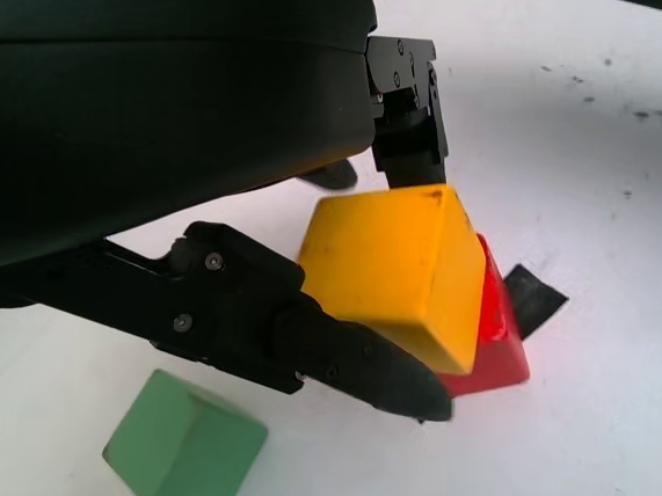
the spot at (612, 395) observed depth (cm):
18.1
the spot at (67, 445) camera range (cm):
30.8
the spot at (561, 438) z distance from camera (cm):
18.2
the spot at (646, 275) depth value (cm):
19.6
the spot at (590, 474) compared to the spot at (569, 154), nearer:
spot at (590, 474)
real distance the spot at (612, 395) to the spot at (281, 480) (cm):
15.6
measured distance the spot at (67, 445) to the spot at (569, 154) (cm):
36.4
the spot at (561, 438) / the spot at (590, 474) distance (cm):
1.5
